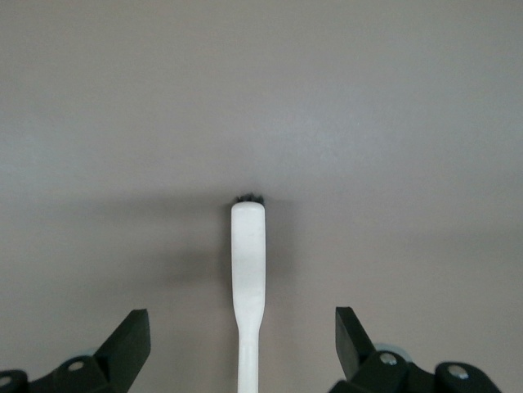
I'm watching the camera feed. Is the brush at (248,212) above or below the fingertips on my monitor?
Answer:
above
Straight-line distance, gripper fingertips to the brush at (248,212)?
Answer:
21.0 centimetres
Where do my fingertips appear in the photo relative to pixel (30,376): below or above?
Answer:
above
